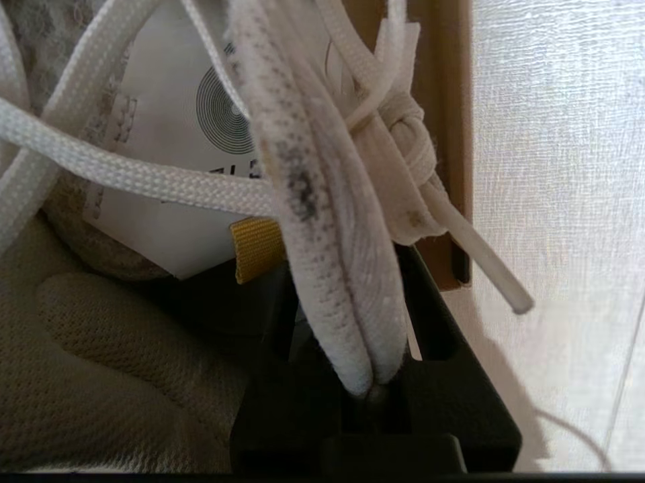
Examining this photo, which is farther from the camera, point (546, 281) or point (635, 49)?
point (546, 281)

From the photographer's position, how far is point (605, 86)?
25.0 centimetres

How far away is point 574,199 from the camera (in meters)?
0.286

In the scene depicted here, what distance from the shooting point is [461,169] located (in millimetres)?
284

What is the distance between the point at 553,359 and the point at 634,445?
0.131 metres

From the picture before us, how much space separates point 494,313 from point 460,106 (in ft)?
0.556

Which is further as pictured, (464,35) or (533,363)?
(533,363)

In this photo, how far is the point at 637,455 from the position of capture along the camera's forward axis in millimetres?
397

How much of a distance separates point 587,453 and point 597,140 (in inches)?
12.24

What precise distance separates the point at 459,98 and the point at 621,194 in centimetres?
12.3

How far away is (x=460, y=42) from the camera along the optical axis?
0.251 metres

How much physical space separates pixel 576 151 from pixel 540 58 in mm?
63

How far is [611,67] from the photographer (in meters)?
0.244

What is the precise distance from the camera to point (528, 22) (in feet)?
0.788

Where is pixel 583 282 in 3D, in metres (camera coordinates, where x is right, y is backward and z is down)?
(0.189, -0.316, 0.030)

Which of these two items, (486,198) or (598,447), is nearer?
(486,198)

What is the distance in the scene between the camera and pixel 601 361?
34.8 cm

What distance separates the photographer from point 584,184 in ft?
0.919

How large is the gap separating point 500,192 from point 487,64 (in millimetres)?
84

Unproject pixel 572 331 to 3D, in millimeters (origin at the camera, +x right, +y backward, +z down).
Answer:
(195, -339, 71)

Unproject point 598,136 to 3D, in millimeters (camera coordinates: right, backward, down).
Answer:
(167, -263, -64)
